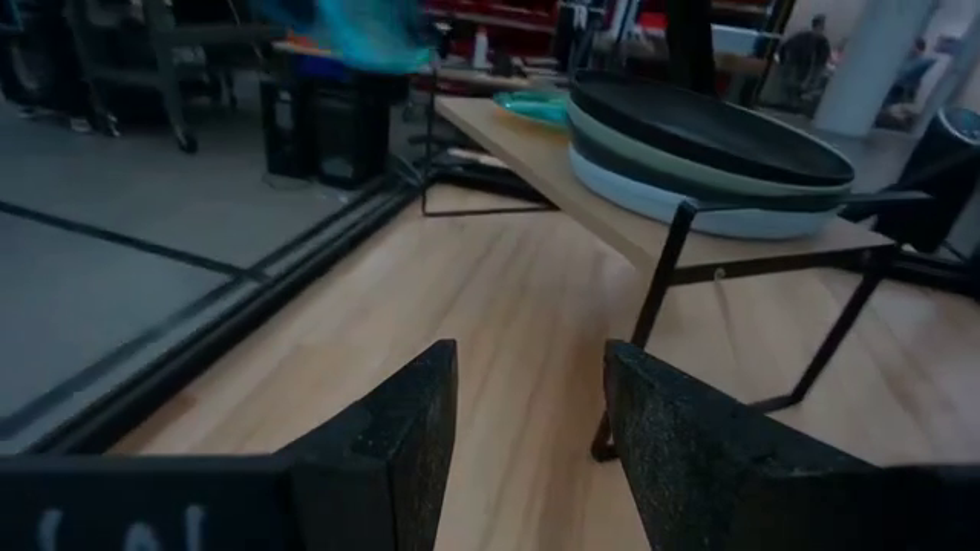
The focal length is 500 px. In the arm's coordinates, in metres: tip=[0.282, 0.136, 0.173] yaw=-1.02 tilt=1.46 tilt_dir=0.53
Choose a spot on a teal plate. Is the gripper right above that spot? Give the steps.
Teal plate: at (536, 106)
Going straight down, the gripper lands: below the picture
Gap right in the picture ~ 0.033 m
Gap up in the picture ~ 0.429 m
Picture right, in the arm's axes = (cos(yaw), sin(yaw)) = (cos(-1.02), sin(-1.02)) = (0.523, -0.852)
Picture up, in the arm's axes = (-sin(yaw), cos(yaw)) = (0.852, 0.523)
Move = gap right * picture right + gap up * picture up = 0.033 * (0.523, -0.852) + 0.429 * (0.852, 0.523) = (0.383, 0.196) m
New position = tip + move = (0.282, 0.136) + (0.383, 0.196) = (0.665, 0.332) m
Length of the move = sqrt(0.383**2 + 0.196**2) = 0.430 m
Lined up (within 0.02 m)? 0.430 >= 0.02, so no
